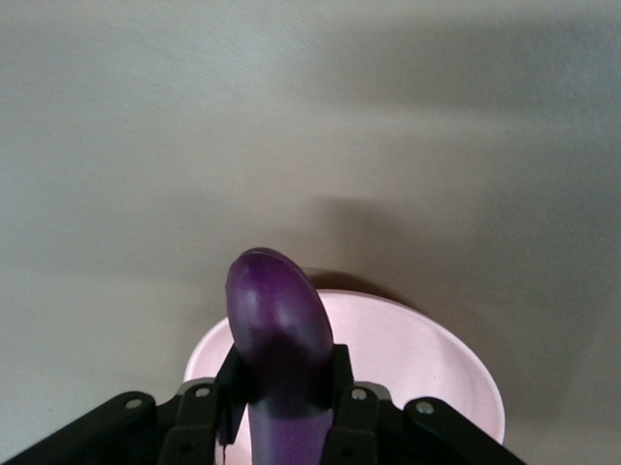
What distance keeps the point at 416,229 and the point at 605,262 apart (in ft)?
0.326

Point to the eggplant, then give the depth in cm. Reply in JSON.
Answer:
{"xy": [279, 335], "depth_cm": 12.4}

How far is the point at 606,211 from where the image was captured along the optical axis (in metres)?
0.185

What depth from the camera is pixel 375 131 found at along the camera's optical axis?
18.6 cm

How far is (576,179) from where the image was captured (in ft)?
0.594

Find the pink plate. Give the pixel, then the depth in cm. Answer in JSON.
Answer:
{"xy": [407, 359], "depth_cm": 23.0}

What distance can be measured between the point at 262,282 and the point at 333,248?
0.095 m

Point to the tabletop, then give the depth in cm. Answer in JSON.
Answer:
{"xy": [291, 145], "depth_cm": 19.5}

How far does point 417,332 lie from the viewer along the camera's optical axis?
0.218 metres

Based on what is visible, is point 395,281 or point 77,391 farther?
point 77,391

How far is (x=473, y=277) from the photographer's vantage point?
0.687 ft

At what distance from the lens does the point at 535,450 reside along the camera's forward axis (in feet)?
0.839

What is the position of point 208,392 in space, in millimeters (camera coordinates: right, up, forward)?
(-33, -49, 117)

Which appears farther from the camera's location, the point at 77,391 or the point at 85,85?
the point at 77,391

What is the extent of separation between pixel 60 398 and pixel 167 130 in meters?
0.257

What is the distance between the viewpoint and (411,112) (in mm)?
180

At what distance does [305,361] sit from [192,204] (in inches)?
5.02

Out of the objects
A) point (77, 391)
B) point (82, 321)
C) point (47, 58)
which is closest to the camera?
point (47, 58)

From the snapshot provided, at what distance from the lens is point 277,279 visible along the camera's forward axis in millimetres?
126

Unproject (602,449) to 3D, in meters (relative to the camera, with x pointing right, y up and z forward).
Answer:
(0.189, -0.140, 0.246)
